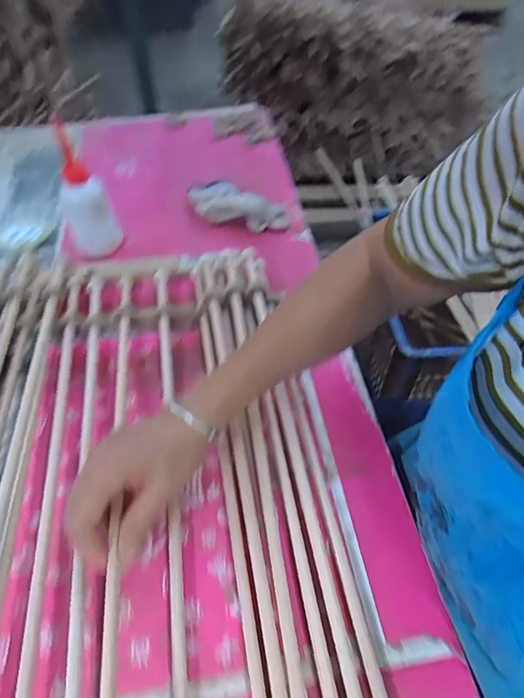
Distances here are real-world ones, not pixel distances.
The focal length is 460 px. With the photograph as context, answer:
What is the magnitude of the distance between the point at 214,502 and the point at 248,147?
638 mm

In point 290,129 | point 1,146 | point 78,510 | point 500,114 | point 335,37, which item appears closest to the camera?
point 500,114

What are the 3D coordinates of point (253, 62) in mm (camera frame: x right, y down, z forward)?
(-26, -872, 1404)

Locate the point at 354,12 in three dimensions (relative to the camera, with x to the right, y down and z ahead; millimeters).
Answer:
(287, -1049, 1441)

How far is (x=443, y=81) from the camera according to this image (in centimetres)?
149.3

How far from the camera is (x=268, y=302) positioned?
1.789ft

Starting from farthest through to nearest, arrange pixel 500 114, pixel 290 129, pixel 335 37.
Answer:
pixel 290 129
pixel 335 37
pixel 500 114

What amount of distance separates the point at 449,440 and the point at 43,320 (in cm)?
45.5

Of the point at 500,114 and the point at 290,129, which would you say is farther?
the point at 290,129

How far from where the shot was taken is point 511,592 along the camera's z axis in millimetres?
250

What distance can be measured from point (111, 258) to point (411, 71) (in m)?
1.36

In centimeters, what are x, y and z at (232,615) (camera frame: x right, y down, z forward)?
(-2.3, 20.8, 36.0)

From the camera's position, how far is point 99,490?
34.3 cm

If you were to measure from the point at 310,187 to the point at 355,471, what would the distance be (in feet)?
4.45

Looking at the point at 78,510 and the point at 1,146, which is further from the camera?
the point at 1,146

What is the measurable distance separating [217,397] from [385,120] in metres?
1.56

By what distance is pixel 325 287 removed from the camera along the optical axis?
1.288 ft

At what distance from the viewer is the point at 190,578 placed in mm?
376

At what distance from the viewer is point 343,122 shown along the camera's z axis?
1579mm

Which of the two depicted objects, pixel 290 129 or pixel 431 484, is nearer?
pixel 431 484

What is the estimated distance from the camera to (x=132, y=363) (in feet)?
1.67

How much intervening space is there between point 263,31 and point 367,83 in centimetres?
36.8

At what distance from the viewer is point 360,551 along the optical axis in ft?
1.25
